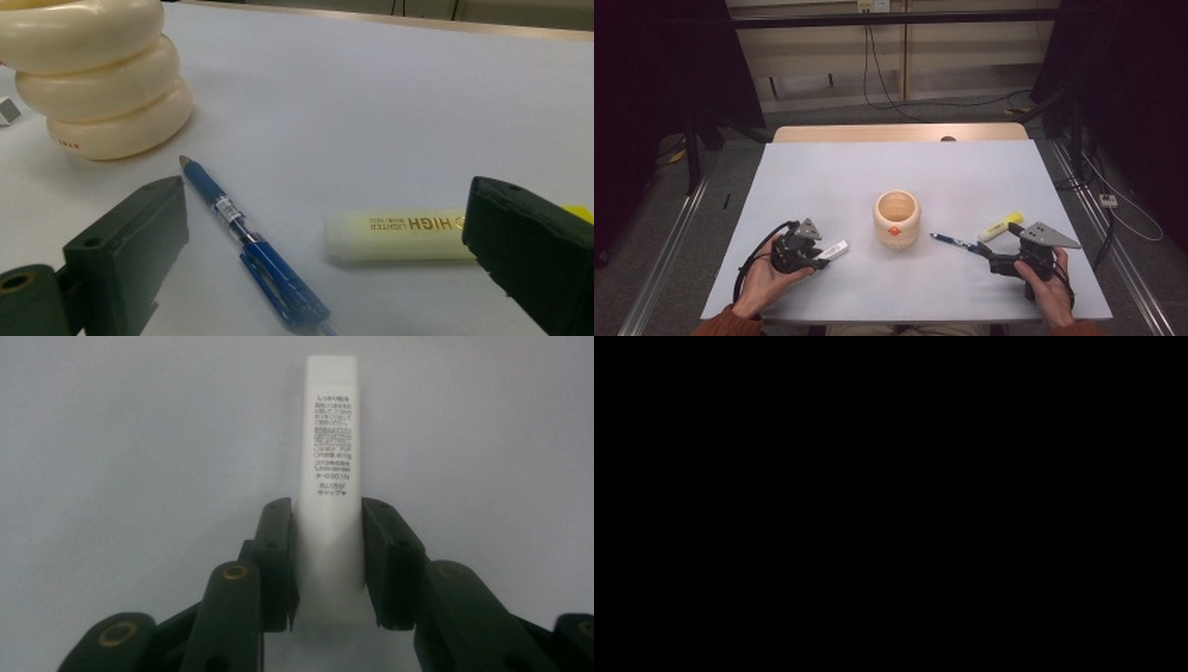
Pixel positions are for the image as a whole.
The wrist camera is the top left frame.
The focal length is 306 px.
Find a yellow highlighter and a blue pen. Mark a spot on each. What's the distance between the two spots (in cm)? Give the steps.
Yellow highlighter: pixel (400, 234), depth ≈ 13.6 cm
Blue pen: pixel (246, 246), depth ≈ 14.4 cm
Difference across the image ≈ 7.0 cm
Depth difference = 14.4 - 13.6 = 0.8 cm
Total distance = sqrt(difference across the image^2 + depth difference^2) = sqrt(7.0^2 + 0.8^2) = 7.0 cm
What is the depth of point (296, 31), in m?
0.385
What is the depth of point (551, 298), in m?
0.066
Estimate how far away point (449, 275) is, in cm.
13.4
